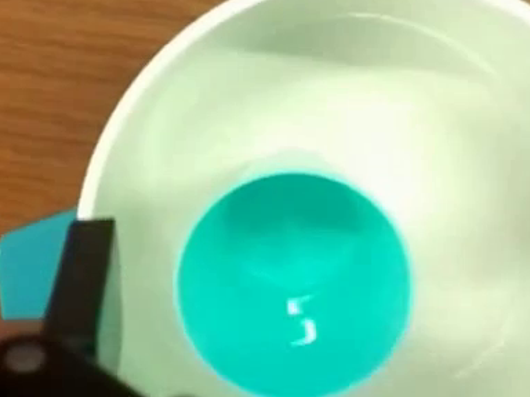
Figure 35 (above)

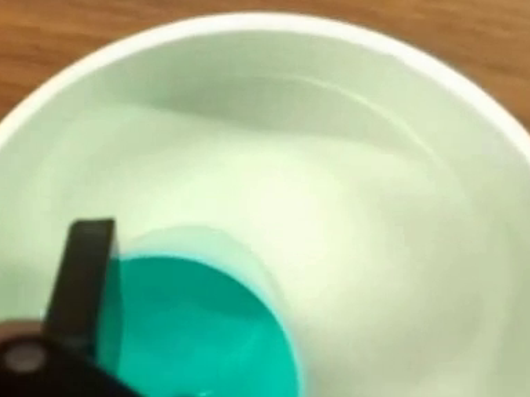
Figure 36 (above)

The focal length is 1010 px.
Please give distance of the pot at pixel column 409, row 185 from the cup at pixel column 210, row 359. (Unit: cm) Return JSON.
{"result_cm": 7.2}
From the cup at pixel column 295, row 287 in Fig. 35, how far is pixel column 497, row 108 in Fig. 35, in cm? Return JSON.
{"result_cm": 8.1}
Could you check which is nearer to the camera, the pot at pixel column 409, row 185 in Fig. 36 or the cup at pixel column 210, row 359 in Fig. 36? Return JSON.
{"result": "cup"}
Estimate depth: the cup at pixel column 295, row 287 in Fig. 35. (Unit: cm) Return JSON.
{"result_cm": 23.2}
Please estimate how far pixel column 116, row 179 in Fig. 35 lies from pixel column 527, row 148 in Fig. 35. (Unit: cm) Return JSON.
{"result_cm": 10.9}
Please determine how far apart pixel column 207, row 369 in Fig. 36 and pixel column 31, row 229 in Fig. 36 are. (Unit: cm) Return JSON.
{"result_cm": 6.0}
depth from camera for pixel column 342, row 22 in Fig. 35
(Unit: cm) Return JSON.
{"result_cm": 25.5}
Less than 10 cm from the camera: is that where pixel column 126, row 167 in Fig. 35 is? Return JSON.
{"result": false}
